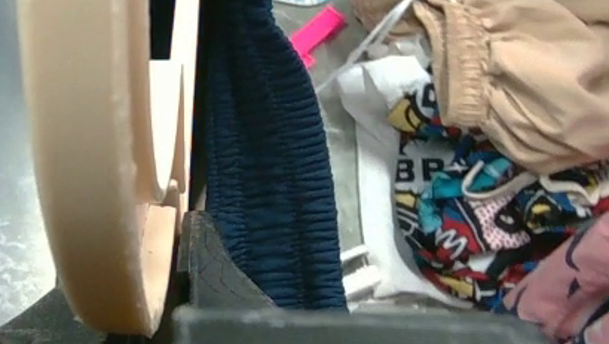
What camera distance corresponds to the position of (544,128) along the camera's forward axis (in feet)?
1.911

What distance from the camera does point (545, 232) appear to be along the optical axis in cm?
60.6

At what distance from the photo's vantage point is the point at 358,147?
0.690 meters

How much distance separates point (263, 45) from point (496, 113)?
429 millimetres

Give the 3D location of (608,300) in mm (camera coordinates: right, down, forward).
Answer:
(206, 88, 486)

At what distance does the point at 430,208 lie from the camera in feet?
2.111

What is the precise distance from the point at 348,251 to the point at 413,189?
95 millimetres

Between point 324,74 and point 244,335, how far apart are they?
702mm

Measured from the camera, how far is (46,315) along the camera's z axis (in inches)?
3.10

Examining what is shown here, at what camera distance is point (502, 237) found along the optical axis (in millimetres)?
614

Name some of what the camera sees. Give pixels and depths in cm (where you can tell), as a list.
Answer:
- hanger (83,52)
- shorts (244,97): 21.2 cm

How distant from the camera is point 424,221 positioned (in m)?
0.639

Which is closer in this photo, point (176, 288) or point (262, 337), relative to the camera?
point (262, 337)

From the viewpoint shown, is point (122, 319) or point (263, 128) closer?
point (122, 319)

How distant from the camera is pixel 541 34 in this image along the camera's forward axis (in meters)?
0.619

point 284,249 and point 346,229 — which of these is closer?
point 284,249

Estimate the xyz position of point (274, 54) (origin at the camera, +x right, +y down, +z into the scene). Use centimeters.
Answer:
(-1.0, -3.8, 20.8)

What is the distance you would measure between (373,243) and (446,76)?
172 millimetres
